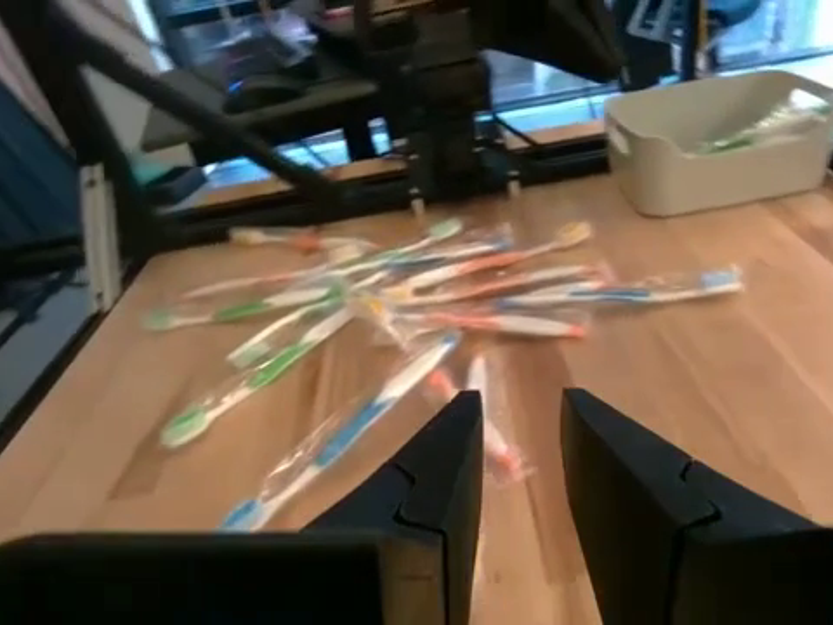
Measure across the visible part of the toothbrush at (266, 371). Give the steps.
Actual size ≈ 16.0 cm
Edge pixels: (161, 442), (351, 316)
Size in the image = sqrt((351 - 161)^2 + (442 - 316)^2) = 228 px
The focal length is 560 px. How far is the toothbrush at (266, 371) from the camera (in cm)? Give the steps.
Distance = focal length * actual size / size in the image = 560 * 16.0 / 228 = 39.3 cm
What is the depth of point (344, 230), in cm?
60.5
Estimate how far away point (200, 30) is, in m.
3.19
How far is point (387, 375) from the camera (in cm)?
39.8
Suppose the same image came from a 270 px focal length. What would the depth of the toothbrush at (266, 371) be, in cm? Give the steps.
Distance = focal length * actual size / size in the image = 270 * 16.0 / 228 = 18.9 cm
